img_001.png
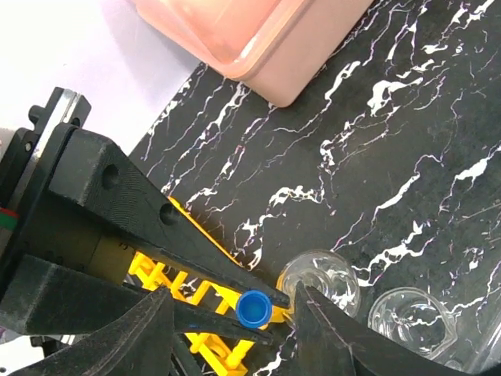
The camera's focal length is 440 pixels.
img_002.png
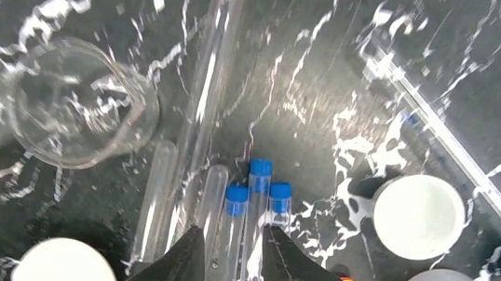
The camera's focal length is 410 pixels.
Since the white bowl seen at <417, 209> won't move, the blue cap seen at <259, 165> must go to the right in the image to meet it.
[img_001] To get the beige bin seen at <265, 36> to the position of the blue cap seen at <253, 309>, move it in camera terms 19mm to the left, 211mm down and 252mm back.
